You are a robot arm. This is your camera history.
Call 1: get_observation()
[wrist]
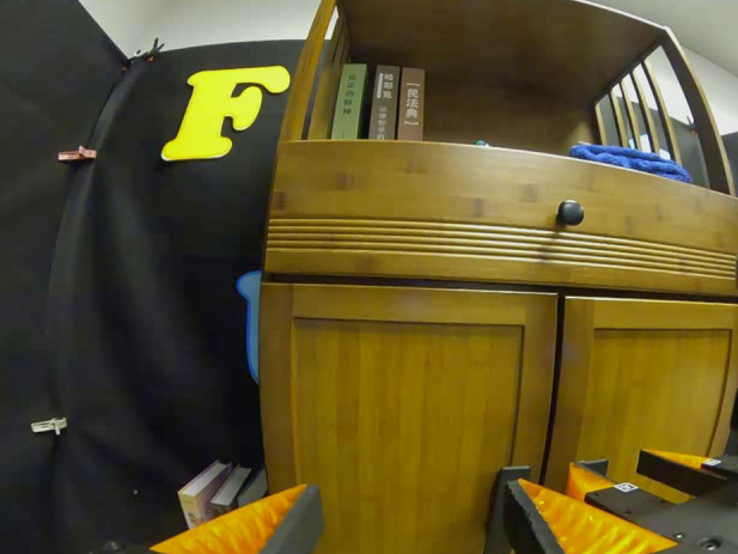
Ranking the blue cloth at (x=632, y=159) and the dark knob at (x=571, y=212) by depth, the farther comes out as the blue cloth.
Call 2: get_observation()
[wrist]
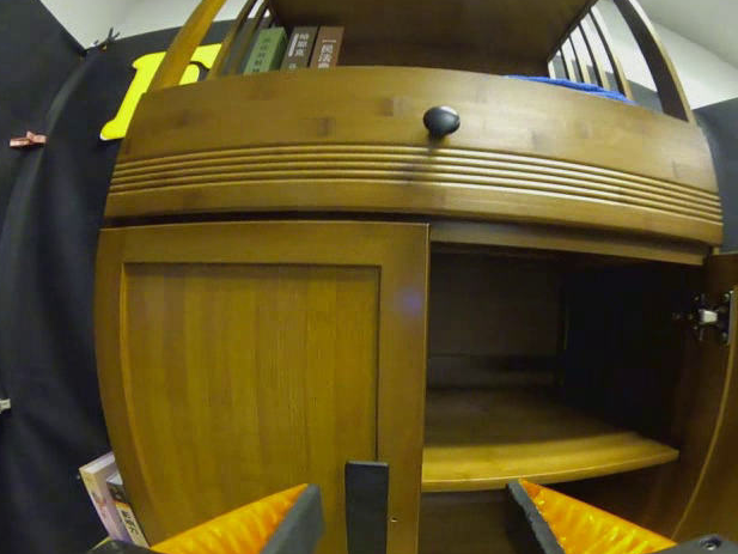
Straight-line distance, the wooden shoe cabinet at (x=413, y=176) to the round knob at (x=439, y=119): 0.053 m.
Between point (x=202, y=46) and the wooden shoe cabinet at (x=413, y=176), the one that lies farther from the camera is point (x=202, y=46).
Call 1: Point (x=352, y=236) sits 0.345 m from the camera.
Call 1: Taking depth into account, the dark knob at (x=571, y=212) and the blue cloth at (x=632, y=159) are 0.228 m apart.
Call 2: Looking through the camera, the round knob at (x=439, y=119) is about 0.254 m away.
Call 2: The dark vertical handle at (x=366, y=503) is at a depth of 0.231 m.
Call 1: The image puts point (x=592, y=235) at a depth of 0.327 m.
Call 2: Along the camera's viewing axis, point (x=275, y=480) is 0.262 m out.
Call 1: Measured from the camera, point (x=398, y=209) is 0.347 m away.
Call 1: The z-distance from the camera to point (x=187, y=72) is 0.838 m.
